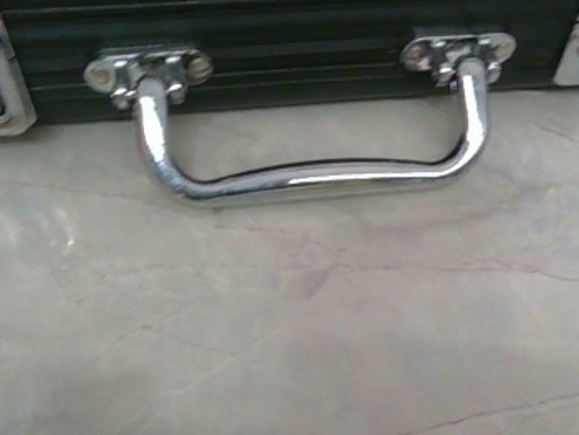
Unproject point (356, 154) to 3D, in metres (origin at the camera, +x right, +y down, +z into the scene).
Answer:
(0.022, -0.020, 0.210)

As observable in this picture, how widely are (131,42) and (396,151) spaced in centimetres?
8.7

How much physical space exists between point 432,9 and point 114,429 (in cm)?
14.5

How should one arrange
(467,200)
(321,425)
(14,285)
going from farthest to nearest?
(467,200) → (14,285) → (321,425)

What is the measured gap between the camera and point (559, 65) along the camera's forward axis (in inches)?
8.36

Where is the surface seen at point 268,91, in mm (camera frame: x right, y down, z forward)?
(-6, -40, 209)

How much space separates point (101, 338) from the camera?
0.168 metres

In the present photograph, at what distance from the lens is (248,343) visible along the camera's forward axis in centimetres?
16.7

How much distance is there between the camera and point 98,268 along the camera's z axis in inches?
7.16

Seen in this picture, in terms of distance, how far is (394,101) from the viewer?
225 mm

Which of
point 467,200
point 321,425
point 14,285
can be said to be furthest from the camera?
point 467,200

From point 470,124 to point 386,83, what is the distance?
1.27 inches

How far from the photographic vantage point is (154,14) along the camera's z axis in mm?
183

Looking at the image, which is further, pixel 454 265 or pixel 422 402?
pixel 454 265

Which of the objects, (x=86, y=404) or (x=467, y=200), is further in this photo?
(x=467, y=200)

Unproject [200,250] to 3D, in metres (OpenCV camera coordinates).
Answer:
(-0.025, 0.009, 0.186)

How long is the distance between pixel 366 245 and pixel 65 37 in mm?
102

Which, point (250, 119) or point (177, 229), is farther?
point (250, 119)

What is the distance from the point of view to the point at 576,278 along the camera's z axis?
0.592 ft

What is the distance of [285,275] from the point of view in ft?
0.594

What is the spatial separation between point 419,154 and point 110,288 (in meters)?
0.104

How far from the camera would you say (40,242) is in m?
0.188

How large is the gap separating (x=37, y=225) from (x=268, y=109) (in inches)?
3.24
